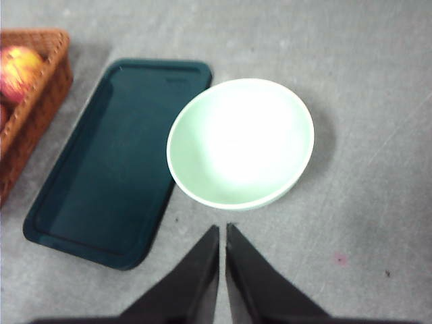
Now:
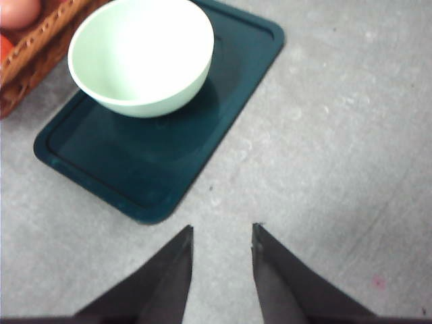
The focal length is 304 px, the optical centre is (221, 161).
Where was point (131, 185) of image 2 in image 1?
[108, 238]
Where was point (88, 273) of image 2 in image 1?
out of view
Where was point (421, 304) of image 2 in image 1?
[383, 268]
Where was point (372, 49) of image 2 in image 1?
[288, 54]
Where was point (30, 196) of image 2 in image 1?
[29, 274]
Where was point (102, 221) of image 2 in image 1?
[91, 277]
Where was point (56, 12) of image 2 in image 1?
[13, 115]
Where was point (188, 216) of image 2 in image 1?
[162, 251]
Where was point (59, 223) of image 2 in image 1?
[56, 290]
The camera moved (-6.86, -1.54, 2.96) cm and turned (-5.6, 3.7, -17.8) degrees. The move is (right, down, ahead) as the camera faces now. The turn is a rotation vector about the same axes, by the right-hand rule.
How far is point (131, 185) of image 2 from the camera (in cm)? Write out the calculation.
In image 1: (108, 238)
Lens distortion: small
Without the rotation = (108, 238) rotated by (5.6, -3.7, 17.8) degrees = (73, 168)
Disparity in x = 73 − 131 = -58 px
Pixels from centre = 73 − 221 = -148 px
Depth = (focal length × move right − pixels from centre × move ahead) / disparity = (304 × (-6.86) − (-148) × 2.96) / (-58) = (-2085.44 − (-438.08)) / (-58) = -1647.36 / (-58) = 28.4 cm
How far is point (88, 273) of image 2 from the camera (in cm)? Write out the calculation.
In image 1: out of view, so can't triangulate
Estimated depth ≈ 26.0 cm
